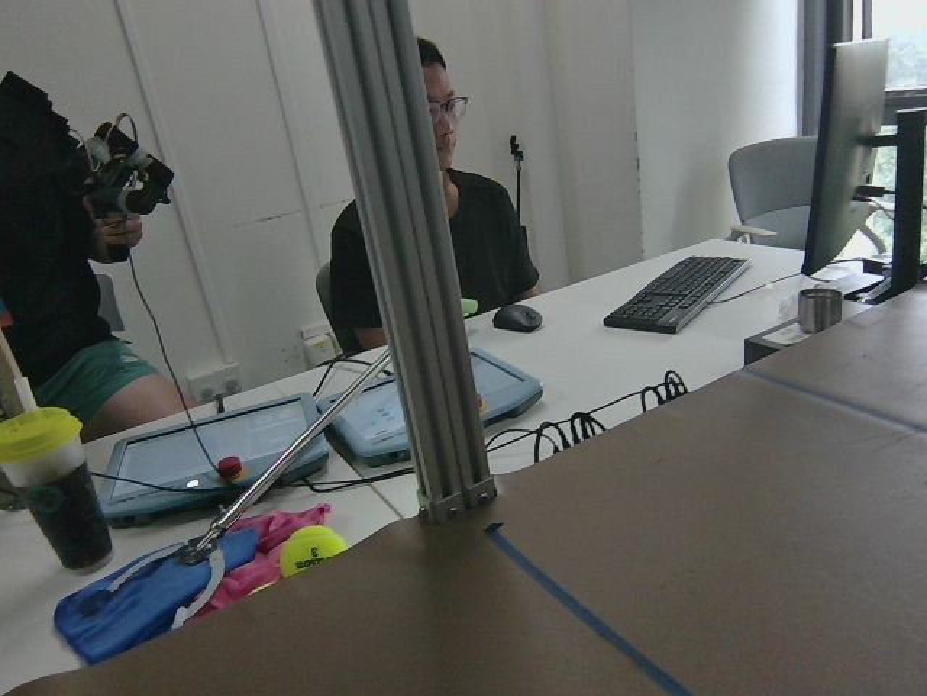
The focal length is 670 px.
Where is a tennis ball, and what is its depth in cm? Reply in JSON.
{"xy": [310, 544], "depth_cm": 66.6}
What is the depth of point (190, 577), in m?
0.70
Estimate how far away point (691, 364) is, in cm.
104.6
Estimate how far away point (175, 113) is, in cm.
212.4
